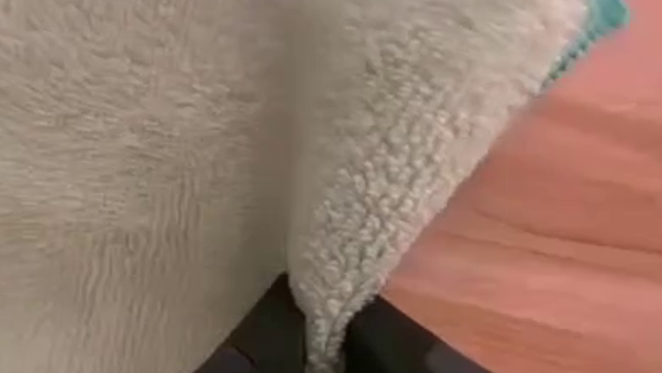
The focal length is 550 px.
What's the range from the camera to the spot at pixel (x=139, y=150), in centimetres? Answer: Roughly 11.1 centimetres from the viewpoint.
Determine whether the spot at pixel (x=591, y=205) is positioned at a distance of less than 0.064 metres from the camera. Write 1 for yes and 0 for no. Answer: 0
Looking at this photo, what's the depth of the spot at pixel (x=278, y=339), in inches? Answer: Its depth is about 2.9 inches.
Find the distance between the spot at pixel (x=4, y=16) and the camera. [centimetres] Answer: The camera is 10.1 centimetres from the spot at pixel (x=4, y=16).
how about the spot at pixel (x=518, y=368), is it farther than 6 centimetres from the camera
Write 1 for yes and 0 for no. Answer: 1
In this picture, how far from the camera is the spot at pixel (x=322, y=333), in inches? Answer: Estimated at 3.5 inches.
